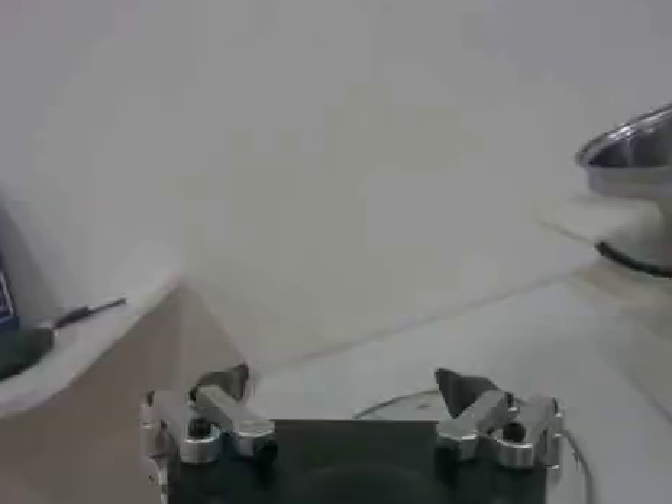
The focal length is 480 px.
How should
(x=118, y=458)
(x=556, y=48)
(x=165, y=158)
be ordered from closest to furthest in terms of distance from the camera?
1. (x=556, y=48)
2. (x=165, y=158)
3. (x=118, y=458)

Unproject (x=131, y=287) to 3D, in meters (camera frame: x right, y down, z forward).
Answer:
(-0.331, 0.057, 0.757)

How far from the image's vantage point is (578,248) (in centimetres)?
70.0

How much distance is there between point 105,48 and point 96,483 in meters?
0.757

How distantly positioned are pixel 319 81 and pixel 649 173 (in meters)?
0.464

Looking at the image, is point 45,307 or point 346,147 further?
point 45,307

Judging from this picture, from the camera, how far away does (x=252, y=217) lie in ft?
2.351

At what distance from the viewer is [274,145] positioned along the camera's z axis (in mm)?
685

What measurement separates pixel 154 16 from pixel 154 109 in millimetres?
122

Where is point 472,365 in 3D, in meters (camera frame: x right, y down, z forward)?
(0.166, 0.139, 0.584)

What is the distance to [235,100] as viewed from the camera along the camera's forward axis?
670 mm

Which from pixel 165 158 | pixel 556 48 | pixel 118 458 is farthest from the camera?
pixel 118 458

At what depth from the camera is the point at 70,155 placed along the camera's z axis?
0.704m

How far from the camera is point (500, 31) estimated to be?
62.6cm

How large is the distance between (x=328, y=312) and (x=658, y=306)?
49.1 centimetres

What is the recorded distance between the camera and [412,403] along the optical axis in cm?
55.7

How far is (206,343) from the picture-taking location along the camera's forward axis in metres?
0.781

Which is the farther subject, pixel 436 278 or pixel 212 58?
pixel 436 278

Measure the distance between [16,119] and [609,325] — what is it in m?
0.848

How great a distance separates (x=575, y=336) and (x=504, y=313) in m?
0.123

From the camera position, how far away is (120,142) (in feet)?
2.281

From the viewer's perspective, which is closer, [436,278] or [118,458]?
[436,278]

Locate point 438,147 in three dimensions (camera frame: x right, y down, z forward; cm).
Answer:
(14.2, -14.6, 67.3)
